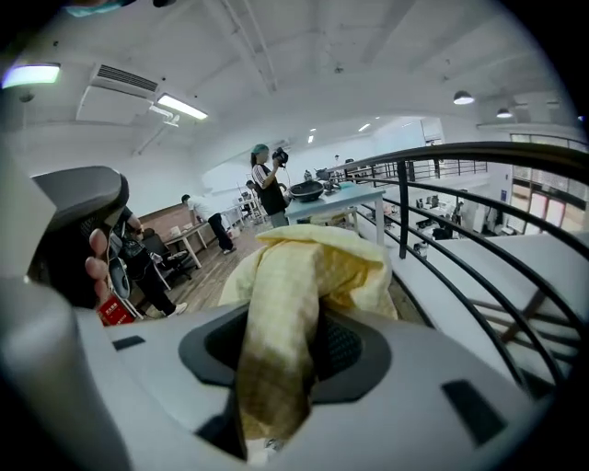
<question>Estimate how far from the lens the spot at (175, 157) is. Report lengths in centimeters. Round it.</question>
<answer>About 281 cm from the camera.</answer>
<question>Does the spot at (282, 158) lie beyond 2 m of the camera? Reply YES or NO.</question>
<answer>NO</answer>
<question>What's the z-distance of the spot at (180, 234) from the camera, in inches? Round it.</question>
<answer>The camera is 94 in from the spot at (180, 234).</answer>
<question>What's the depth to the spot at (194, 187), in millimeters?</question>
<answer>Close to 3418 mm.</answer>
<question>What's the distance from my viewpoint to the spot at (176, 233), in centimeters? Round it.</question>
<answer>It's roughly 243 cm from the lens.</answer>
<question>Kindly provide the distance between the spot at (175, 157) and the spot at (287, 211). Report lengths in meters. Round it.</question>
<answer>~3.85 m</answer>
